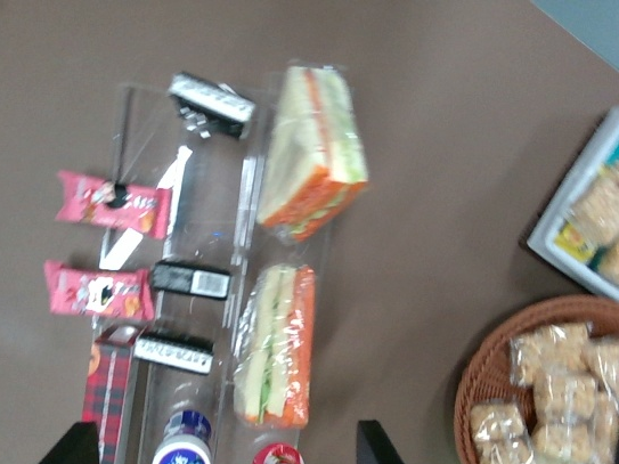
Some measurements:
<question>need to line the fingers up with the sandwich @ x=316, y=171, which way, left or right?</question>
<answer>right</answer>
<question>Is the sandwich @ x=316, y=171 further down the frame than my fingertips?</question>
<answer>no</answer>
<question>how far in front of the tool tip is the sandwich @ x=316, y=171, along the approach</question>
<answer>153 millimetres</answer>
